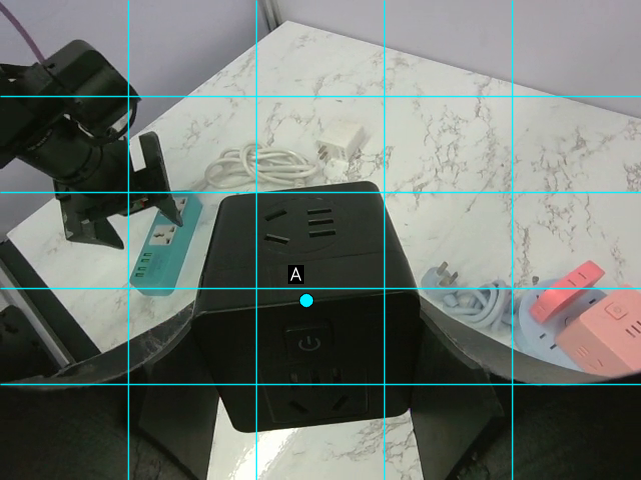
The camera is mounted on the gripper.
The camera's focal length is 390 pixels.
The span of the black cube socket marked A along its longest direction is 7.9 cm.
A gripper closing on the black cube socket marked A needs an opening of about 5.7 cm.
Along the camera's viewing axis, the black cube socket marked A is 9.6 cm out.
